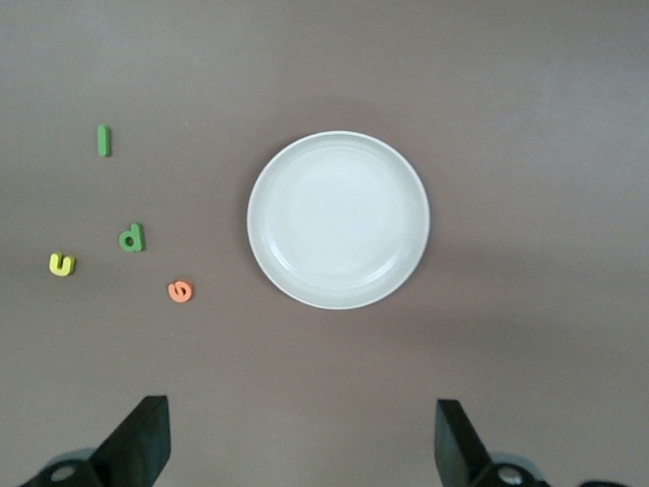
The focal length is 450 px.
distance from the surface at (56,245) to the surface at (546,42) is roughly 589 mm
When the surface at (130,451) and the surface at (546,42) are compared by distance to the camera, the closer is the surface at (130,451).
The surface at (56,245) is at a depth of 525 mm.
The estimated depth of the surface at (194,446) from the camera is 588 mm.
